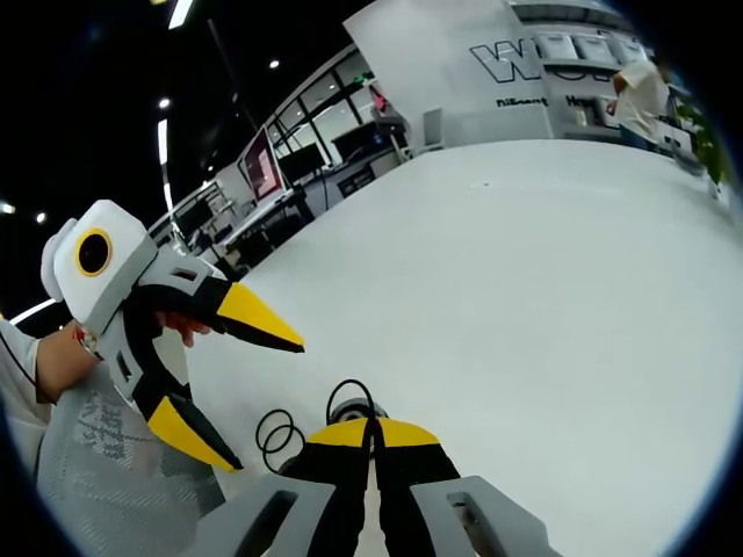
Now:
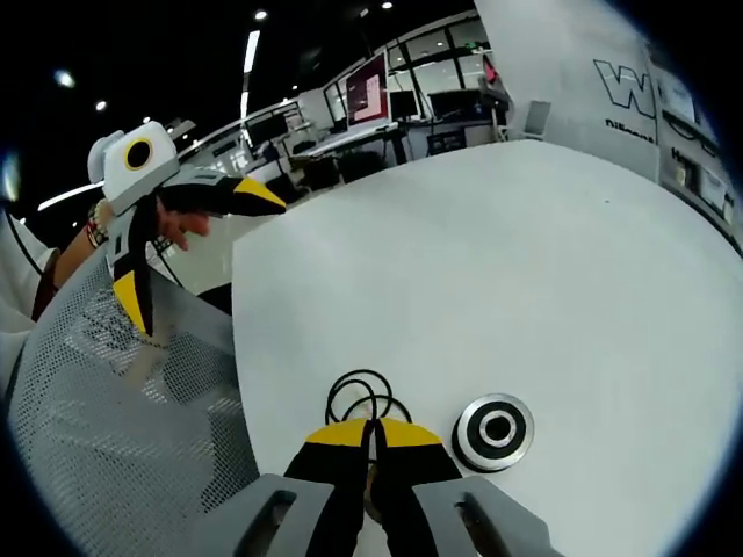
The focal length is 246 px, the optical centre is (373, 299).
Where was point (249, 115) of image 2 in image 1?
[175, 206]
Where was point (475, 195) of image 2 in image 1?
[359, 236]
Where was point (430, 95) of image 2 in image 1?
[333, 141]
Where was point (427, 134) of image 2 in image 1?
[337, 181]
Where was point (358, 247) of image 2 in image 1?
hidden
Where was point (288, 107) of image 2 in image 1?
[209, 189]
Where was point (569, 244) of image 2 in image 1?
[438, 247]
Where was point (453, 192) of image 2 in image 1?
[342, 240]
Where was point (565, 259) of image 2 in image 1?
[432, 263]
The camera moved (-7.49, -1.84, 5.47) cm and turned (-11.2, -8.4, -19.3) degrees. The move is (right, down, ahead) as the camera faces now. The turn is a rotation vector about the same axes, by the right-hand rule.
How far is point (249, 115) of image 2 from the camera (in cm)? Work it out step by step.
Match in image 1: (175, 206)
Lens distortion: too large to triangulate
Depth by eye ≈ 369.6 cm
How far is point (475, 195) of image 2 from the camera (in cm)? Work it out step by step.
Match in image 1: (359, 236)
Lens distortion: too large to triangulate
Depth by eye ≈ 34.3 cm
